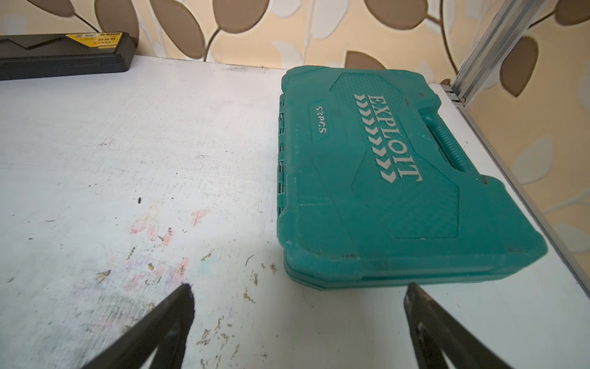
<question>How much is the distance from pixel (279, 156) to the teal tool case at (383, 178)? Measure in millimetres.</question>
<answer>99</answer>
<question>Is pixel (459, 148) at less than 400 mm from the camera?</question>
<answer>Yes.</answer>
<question>What's the depth of the teal tool case at (383, 178) in this frame? Measure in millimetres.</question>
<answer>171</answer>
<question>How far does pixel (378, 338) sit from pixel (308, 154)? Measure in millimetres.</question>
<answer>142</answer>
<question>What is the true 3D distance from pixel (223, 270) to pixel (459, 148)? Measure in millimetres.</question>
<answer>249</answer>
<question>distance camera pixel (223, 270)
Measure in millimetres.</question>
<answer>171</answer>
<question>How much farther from the camera is pixel (367, 54) than pixel (308, 154)? Measure in millimetres.</question>
<answer>204</answer>
<question>distance from pixel (388, 136) to pixel (367, 54)? Measure in millimetres.</question>
<answer>258</answer>
